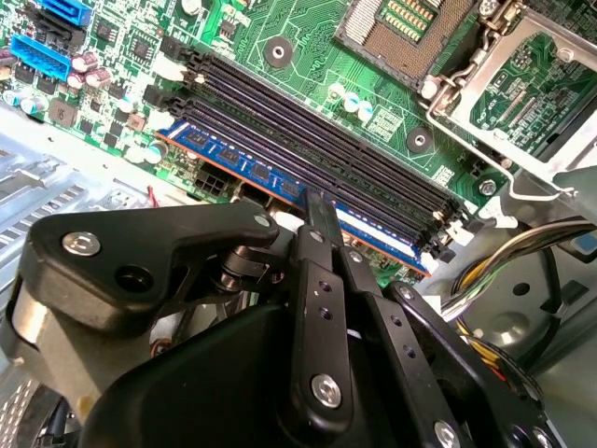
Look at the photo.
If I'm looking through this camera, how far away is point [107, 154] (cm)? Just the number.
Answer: 18.9
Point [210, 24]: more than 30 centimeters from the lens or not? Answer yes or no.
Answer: No
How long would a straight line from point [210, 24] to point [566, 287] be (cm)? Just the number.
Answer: 24.2
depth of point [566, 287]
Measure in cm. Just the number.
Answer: 22.1
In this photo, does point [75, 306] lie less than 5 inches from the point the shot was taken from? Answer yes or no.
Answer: Yes
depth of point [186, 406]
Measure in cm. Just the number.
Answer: 5.6
